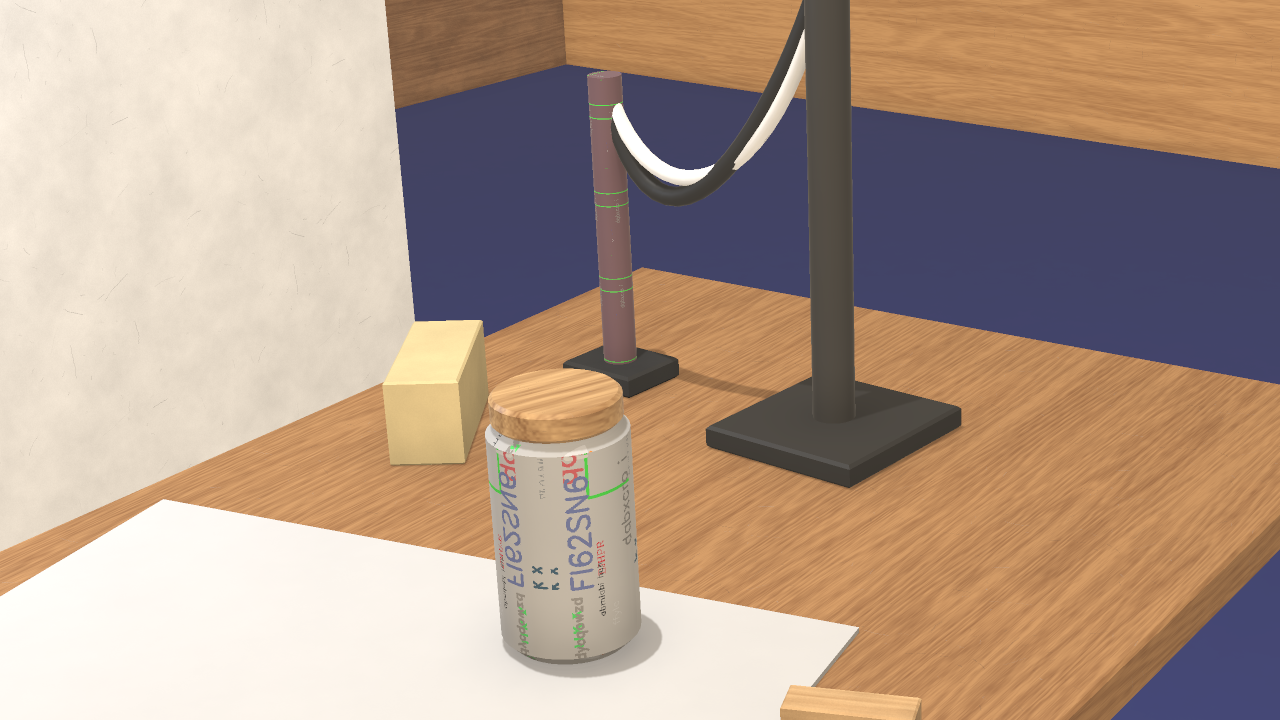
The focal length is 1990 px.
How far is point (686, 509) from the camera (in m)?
1.158
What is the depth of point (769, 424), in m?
1.235
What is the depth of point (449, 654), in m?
1.002
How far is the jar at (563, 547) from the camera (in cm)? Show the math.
Actual size ≈ 14.5 cm
Opposite edges: (554, 369), (570, 663)
Size in the image = √((570 − 554)² + (663 − 369)²) = 294 px
Depth = focal length × actual size / size in the image = 1990 × 14.5 / 294 = 98.1 cm
